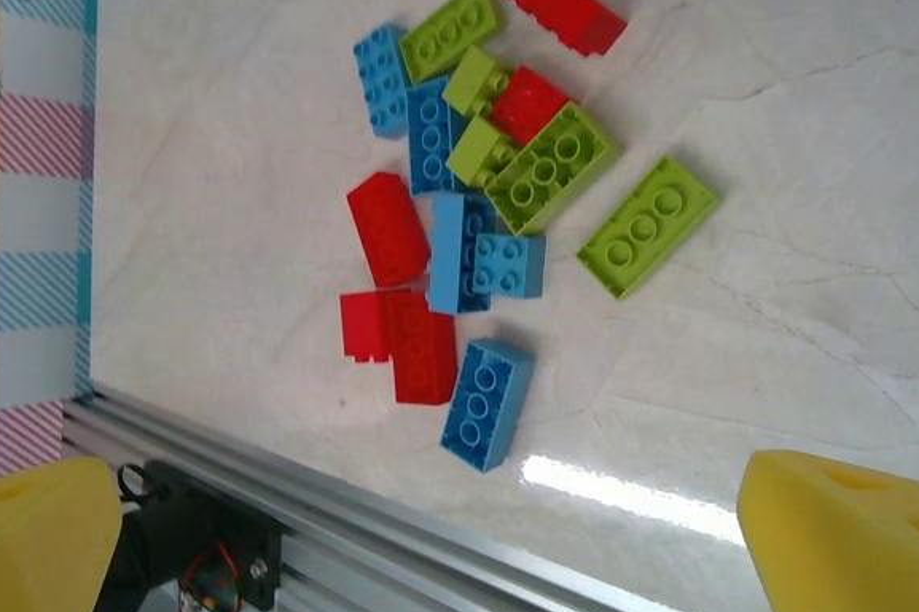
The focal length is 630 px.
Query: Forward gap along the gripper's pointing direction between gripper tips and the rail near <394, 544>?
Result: 8.2 inches
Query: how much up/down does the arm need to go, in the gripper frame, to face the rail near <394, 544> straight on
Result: 10.8 inches down
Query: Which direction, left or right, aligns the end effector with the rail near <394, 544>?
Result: left
